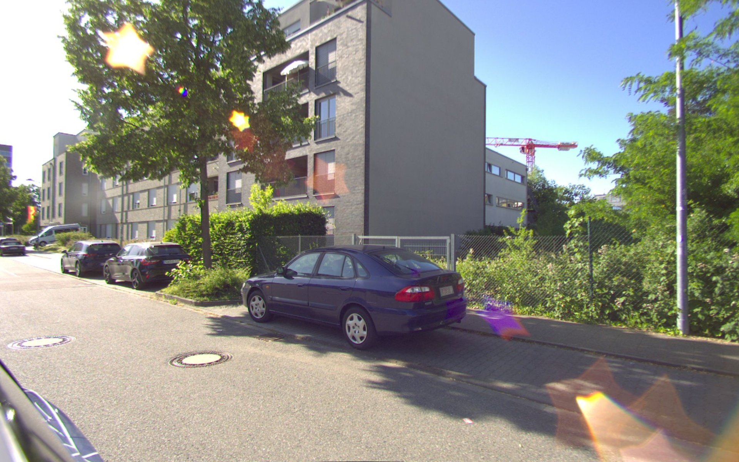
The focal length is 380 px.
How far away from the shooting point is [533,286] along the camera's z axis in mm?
8169

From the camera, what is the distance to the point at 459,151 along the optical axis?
1030 inches

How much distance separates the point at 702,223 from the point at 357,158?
13.4 meters

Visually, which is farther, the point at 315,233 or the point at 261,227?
the point at 315,233

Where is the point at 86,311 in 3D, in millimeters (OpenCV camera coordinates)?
(-5830, 1674, 8075)

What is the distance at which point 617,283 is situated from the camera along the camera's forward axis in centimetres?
676

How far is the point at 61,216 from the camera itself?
5428 cm

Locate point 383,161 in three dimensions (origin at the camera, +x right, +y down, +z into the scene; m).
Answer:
(1.03, -3.40, 19.87)

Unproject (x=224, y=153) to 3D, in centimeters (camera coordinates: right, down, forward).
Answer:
(-373, -199, 1027)

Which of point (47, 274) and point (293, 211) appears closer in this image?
point (293, 211)

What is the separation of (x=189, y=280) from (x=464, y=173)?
21.0 m

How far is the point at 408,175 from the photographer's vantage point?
70.6ft

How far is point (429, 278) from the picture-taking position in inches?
200

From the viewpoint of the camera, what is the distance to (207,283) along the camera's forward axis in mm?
9301

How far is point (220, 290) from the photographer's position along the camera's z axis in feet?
31.7

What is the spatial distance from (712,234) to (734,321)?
11.6ft

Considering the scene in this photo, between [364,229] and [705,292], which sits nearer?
[705,292]

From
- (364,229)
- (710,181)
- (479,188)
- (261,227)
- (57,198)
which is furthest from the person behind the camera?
(57,198)

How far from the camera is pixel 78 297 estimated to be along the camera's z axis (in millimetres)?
10151

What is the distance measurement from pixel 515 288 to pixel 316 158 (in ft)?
49.5

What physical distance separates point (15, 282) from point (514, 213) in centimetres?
3958

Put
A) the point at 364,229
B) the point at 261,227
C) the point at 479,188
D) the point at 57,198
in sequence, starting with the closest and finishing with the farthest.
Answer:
the point at 261,227 → the point at 364,229 → the point at 479,188 → the point at 57,198

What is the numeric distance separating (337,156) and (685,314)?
16130mm
